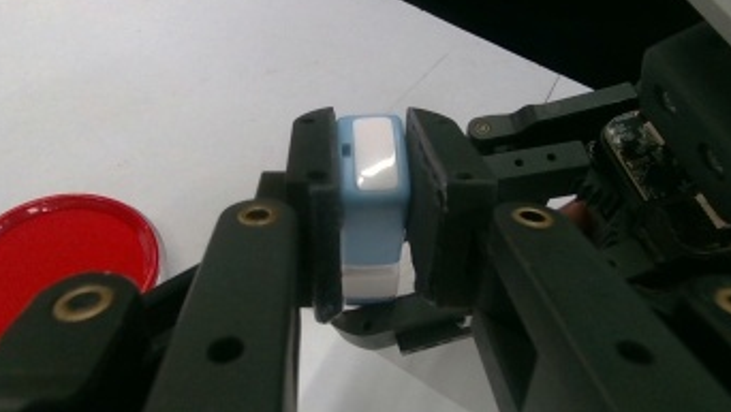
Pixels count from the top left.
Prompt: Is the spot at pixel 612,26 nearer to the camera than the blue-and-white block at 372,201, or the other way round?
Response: The blue-and-white block at 372,201

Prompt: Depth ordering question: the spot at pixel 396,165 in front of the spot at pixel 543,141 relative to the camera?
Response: Yep

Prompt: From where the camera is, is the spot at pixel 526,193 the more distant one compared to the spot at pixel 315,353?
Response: Nope

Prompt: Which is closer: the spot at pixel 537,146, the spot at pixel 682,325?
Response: The spot at pixel 682,325

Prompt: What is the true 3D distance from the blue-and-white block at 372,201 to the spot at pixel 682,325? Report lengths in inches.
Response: 2.3 inches

